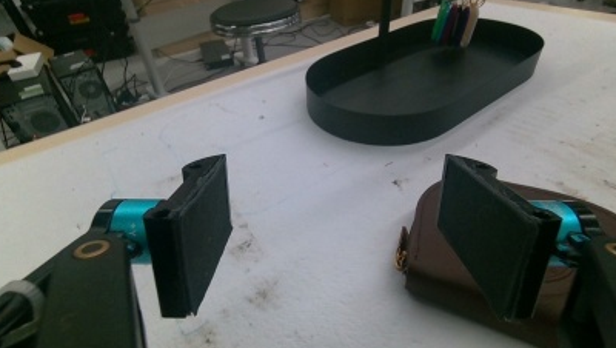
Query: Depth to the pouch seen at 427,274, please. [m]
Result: approximately 0.165m
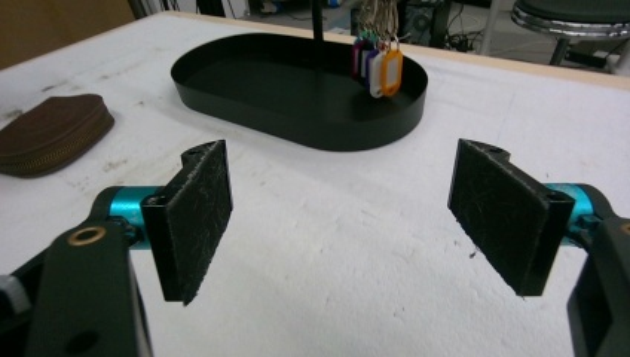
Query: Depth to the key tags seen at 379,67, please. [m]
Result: approximately 0.290m
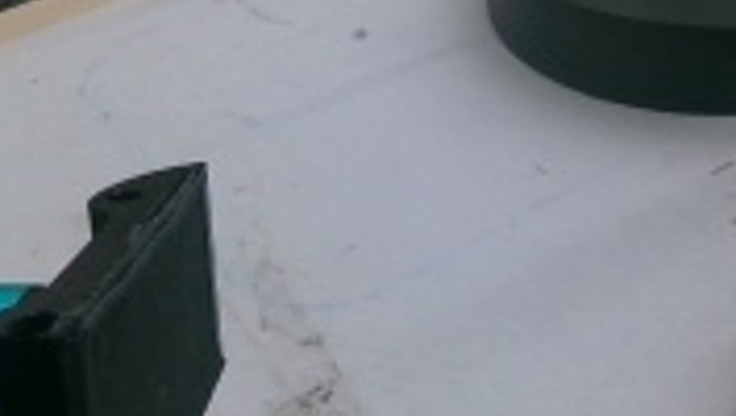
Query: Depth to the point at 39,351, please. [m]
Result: approximately 0.074m
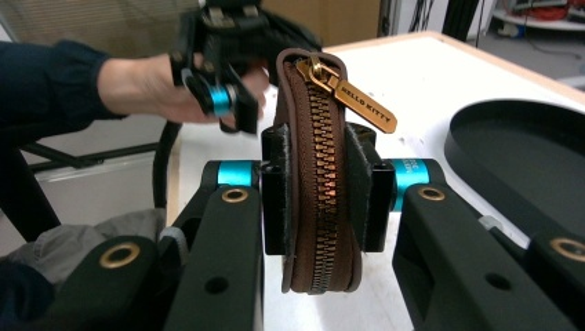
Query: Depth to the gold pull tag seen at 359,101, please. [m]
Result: approximately 0.112m
